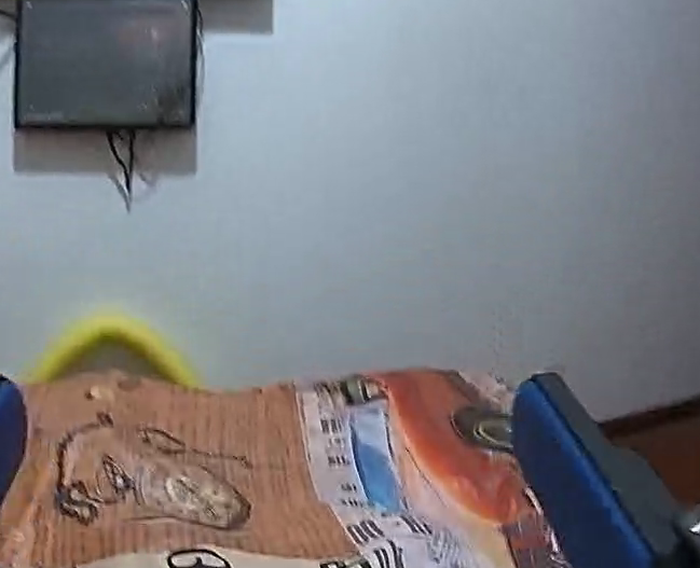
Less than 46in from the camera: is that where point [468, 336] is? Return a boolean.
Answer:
false
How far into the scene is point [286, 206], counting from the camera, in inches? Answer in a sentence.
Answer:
Seen from the camera, point [286, 206] lies at a depth of 60.7in.
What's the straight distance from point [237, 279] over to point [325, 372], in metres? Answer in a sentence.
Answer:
The straight-line distance between point [237, 279] and point [325, 372] is 0.336m.
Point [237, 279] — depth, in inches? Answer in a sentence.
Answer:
In this image, the depth of point [237, 279] is roughly 60.8in.
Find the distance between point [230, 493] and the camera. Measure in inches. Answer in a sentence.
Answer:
The z-distance from the camera to point [230, 493] is 28.7in.
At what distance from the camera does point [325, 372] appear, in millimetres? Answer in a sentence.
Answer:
The z-distance from the camera to point [325, 372] is 1676mm.
